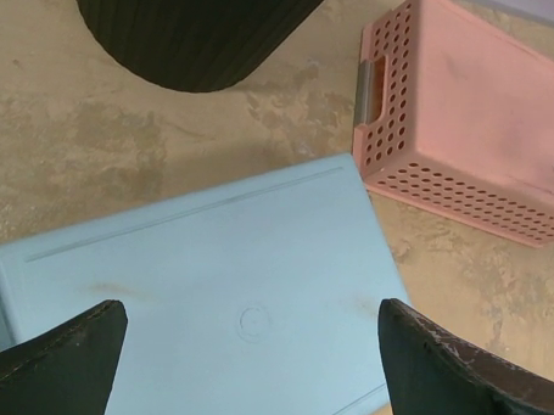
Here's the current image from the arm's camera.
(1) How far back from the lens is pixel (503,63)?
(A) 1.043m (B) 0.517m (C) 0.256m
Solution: B
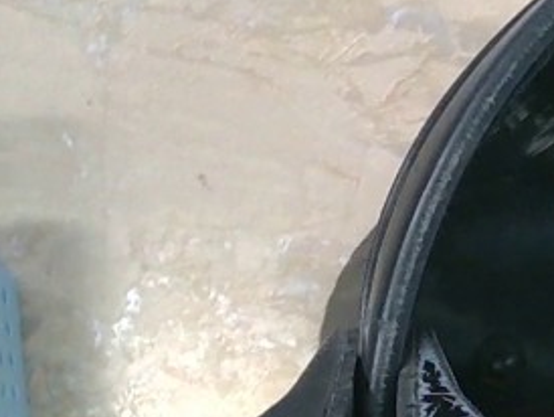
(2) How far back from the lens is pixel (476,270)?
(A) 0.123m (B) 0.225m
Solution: B
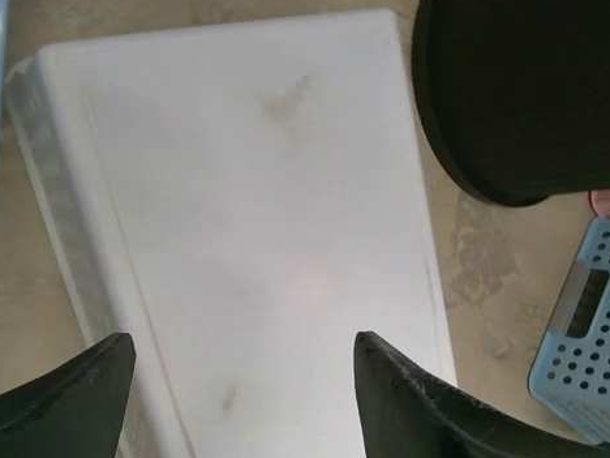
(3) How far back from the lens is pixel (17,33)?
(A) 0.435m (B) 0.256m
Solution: B
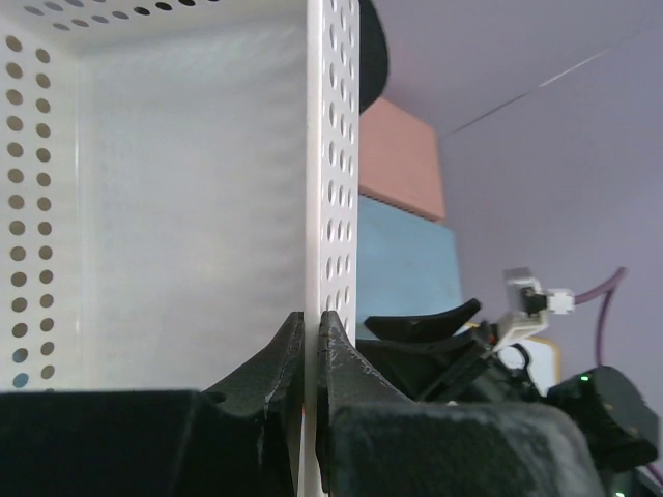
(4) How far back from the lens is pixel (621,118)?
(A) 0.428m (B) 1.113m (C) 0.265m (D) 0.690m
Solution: D
